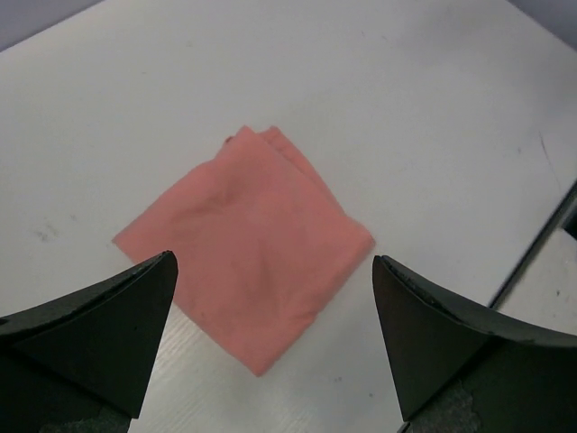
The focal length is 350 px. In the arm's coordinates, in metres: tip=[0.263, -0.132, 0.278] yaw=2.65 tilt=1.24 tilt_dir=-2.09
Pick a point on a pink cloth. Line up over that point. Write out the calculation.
Pink cloth: at (263, 241)
Spot straight below the gripper: (263, 316)
Error right in the picture ≈ -0.002 m
Error up in the picture ≈ 0.083 m
Picture right, in the arm's axes = (cos(yaw), sin(yaw)) = (cos(2.65), sin(2.65)) = (-0.882, 0.472)
Picture up, in the arm's axes = (-sin(yaw), cos(yaw)) = (-0.472, -0.882)
Move = error right * picture right + error up * picture up = -0.002 * (-0.882, 0.472) + 0.083 * (-0.472, -0.882) = (-0.037, -0.074) m
Goal = tip + move = (0.263, -0.132) + (-0.037, -0.074) = (0.226, -0.206) m
Distance to move = sqrt((-0.037)^2 + (-0.074)^2) = 0.083 m
Lined up already (within 0.02 m)? 0.083 >= 0.02, so no
